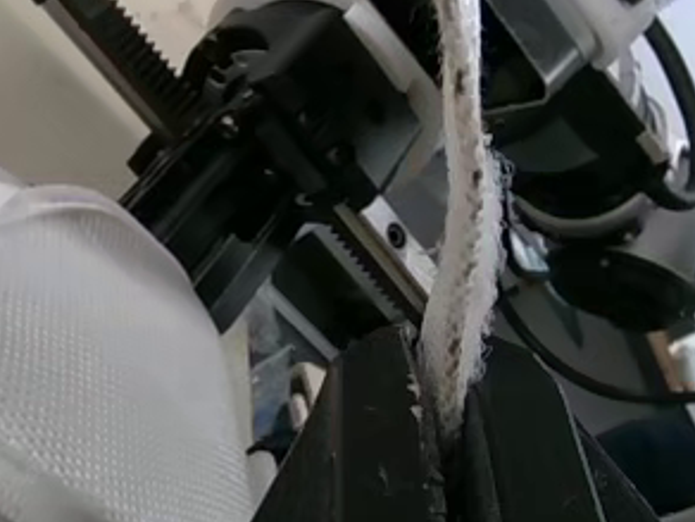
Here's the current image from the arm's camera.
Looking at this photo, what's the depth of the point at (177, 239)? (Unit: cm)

17.7cm.

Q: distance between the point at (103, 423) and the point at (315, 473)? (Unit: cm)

3.6cm.

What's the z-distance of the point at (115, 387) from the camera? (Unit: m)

0.107m.

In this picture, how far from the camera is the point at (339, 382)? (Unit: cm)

7.9cm.

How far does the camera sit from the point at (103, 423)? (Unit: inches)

3.9in.

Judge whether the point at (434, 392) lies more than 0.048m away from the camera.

Yes.

